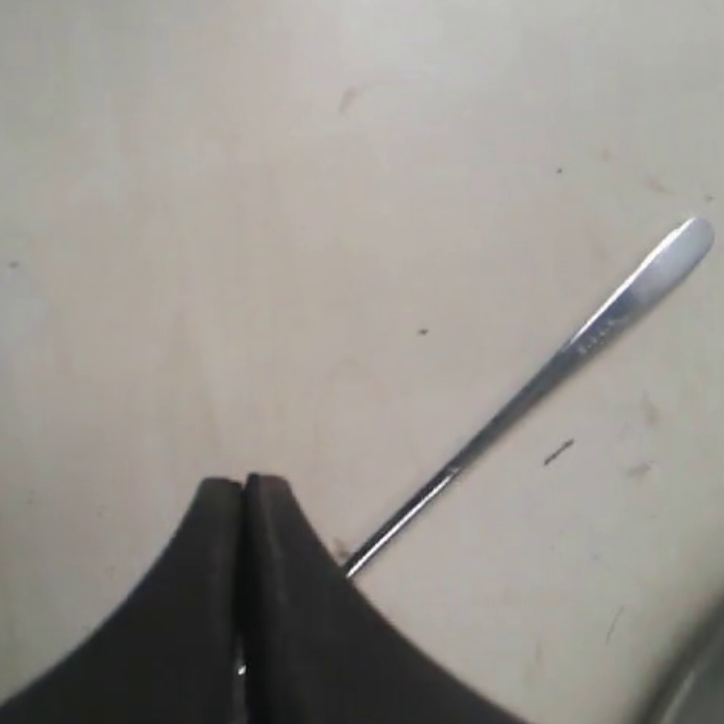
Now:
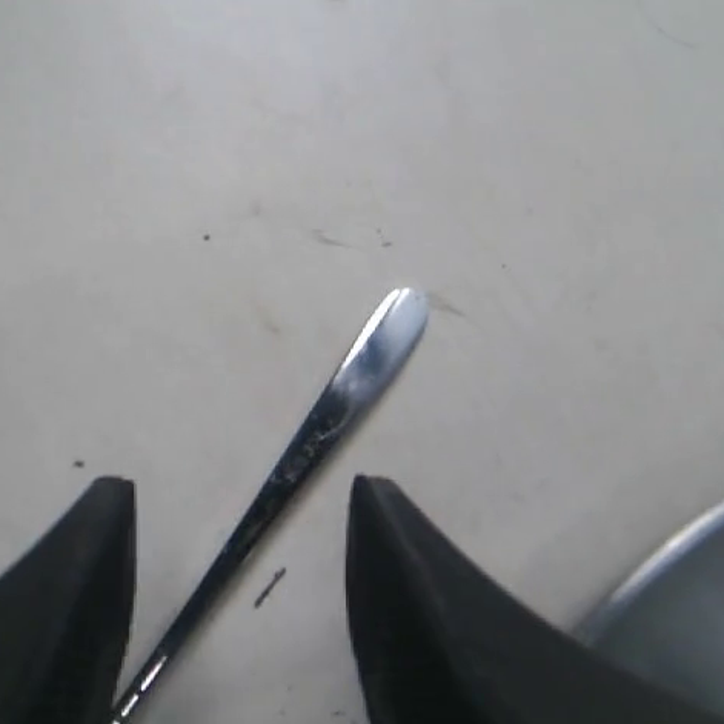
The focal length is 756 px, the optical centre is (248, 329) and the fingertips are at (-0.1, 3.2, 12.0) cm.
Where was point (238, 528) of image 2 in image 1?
[533, 379]
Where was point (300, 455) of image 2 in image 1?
[591, 334]
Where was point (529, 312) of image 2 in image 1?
out of view
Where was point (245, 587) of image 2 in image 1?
[532, 432]
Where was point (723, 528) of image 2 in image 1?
out of view
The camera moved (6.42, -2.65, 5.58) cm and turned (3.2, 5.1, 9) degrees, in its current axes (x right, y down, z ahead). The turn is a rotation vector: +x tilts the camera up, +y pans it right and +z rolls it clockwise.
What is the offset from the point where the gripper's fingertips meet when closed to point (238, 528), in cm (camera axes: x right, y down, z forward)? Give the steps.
Same point in image 1: (533, 379)
Lens distortion: small
Without the rotation = (533, 379) rotated by (-3.2, -5.1, -9) degrees = (467, 380)
Disparity in x = 467 - 238 = 229 px
Pixels from centre = 467 - 248 = 219 px
Depth = (focal length * move right - pixels from centre * move ahead) / disparity = (756 * 6.42 - 219 * 5.58) / 229 = (4853.52 - 1222.02) / 229 = 3631.5 / 229 = 15.9 cm
Right of the camera = (x - centre x) * depth / focal length = (238 - 248) * 15.9 / 756 = -0.2 cm
Down from the camera = (y - centre y) * depth / focal length = (528 - 329) * 15.9 / 756 = 4.2 cm
From the fingertips = (right, down, depth) - fingertips = (-0.2, 4.2, 15.9) - (-0.1, 3.2, 12.0) = (-0.1, 1.0, 3.9) cm
Would the fingertips close on that exact spot? no
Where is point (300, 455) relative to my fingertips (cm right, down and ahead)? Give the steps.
Same point in image 1: (591, 334)
Lens distortion: small
Without the rotation = (591, 334) rotated by (-3.2, -5.1, -9) degrees = (513, 328)
Disparity in x = 513 - 300 = 213 px
Pixels from centre = 513 - 248 = 265 px
Depth = (focal length * move right - pixels from centre * move ahead) / disparity = (756 * 6.42 - 265 * 5.58) / 213 = (4853.52 - 1478.7) / 213 = 3374.82 / 213 = 15.8 cm
Right of the camera = (x - centre x) * depth / focal length = (300 - 248) * 15.8 / 756 = 1.1 cm
Down from the camera = (y - centre y) * depth / focal length = (455 - 329) * 15.8 / 756 = 2.6 cm
From the fingertips = (right, down, depth) - fingertips = (1.1, 2.6, 15.8) - (-0.1, 3.2, 12.0) = (1.2, -0.6, 3.8) cm
Would the fingertips close on that exact spot? no
